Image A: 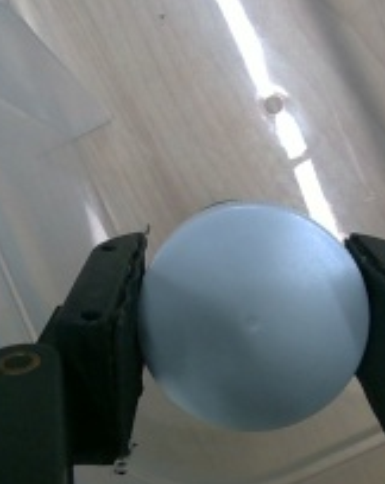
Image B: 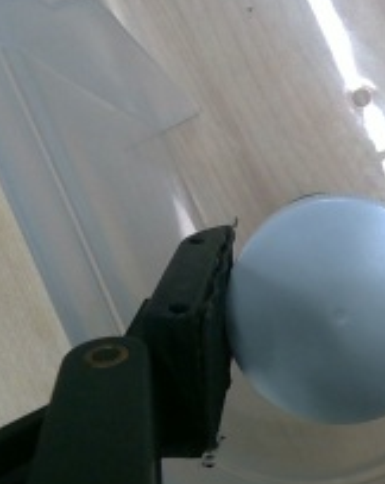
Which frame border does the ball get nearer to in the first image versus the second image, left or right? left
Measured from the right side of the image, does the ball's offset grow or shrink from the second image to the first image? grow
